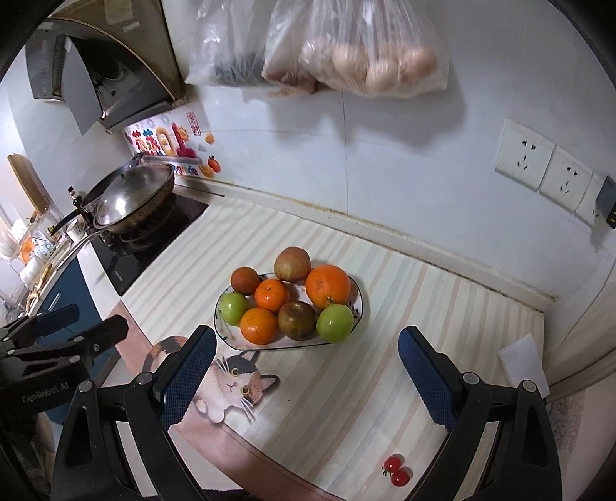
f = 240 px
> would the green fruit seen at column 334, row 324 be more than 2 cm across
yes
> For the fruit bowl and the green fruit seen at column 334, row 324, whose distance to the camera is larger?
fruit bowl
